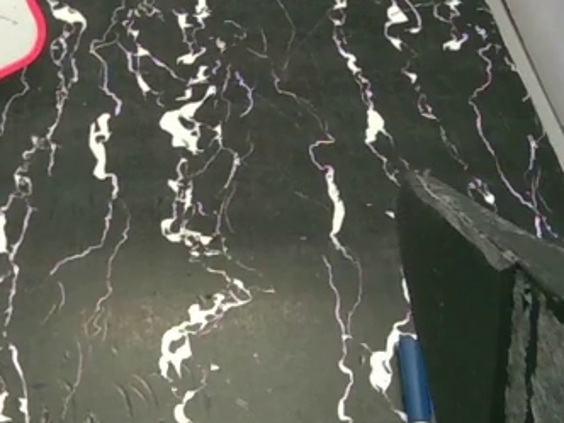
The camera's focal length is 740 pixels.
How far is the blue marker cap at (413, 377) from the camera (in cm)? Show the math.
Physical span ~ 4.1 cm
Opposite edges: (408, 336), (419, 420)
Apparent span = sqrt((419 - 408)**2 + (420 - 336)**2) = 85 px
Distance = focal length * physical span / apparent span = 740 * 4.1 / 85 = 35.7 cm
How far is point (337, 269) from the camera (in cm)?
41.3
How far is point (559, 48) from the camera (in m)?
0.51
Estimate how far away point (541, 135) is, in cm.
47.3
